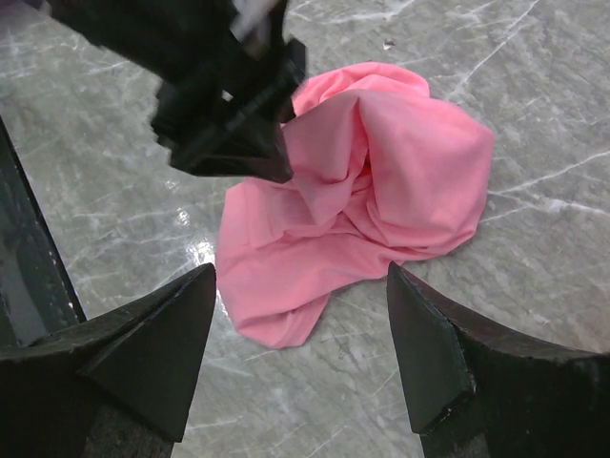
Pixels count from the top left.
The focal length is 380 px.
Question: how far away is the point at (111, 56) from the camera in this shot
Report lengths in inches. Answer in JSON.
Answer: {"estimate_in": 17.7}

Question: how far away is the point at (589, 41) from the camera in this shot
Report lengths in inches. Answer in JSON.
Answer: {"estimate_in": 14.7}

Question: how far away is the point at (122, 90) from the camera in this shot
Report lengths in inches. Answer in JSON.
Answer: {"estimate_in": 17.1}

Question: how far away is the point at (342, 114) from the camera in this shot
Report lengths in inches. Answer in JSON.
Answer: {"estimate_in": 9.7}

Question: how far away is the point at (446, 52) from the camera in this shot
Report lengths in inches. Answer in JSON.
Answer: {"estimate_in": 15.4}

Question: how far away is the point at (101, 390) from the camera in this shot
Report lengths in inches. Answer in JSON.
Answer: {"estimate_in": 2.8}

